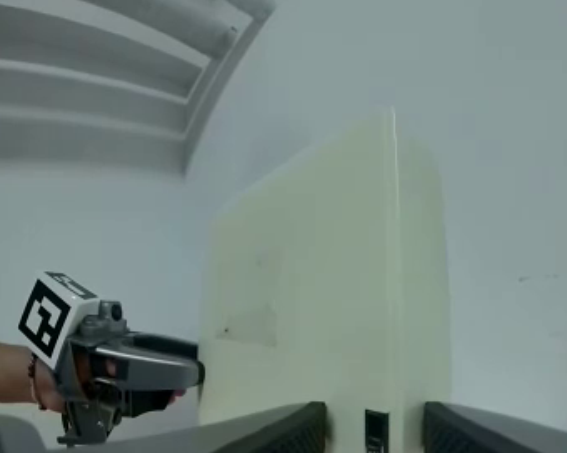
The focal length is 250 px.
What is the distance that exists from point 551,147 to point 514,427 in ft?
1.563

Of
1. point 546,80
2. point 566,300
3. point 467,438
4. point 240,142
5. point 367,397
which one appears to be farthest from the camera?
point 240,142

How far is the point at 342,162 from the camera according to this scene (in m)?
0.130

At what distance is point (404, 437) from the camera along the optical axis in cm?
7.0

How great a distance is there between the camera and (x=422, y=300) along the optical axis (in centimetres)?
9.6

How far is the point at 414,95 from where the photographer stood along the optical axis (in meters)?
0.447

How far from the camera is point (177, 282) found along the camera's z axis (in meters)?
0.944

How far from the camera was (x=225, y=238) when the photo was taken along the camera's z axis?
20.5cm

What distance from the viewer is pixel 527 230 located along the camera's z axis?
288 millimetres

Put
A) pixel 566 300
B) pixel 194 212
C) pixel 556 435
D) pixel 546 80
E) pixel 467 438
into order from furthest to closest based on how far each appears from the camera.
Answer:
pixel 194 212
pixel 546 80
pixel 566 300
pixel 467 438
pixel 556 435

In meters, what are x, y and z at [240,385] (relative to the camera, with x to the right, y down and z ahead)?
(-0.034, 0.102, 0.152)

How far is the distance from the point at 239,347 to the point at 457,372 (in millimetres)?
436

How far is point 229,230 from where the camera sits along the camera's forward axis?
0.204m

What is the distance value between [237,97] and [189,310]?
755 mm

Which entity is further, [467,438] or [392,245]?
[392,245]

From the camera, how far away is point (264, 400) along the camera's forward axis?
13.2 cm

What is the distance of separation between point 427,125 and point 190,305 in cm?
94.7

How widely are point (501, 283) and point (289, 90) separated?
694 mm

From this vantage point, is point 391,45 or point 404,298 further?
point 391,45

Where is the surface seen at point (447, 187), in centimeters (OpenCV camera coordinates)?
(28.7, -8.3, 39.2)

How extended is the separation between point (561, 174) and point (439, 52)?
343 mm

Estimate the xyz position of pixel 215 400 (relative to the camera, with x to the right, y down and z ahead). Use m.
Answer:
(-0.061, 0.129, 0.174)
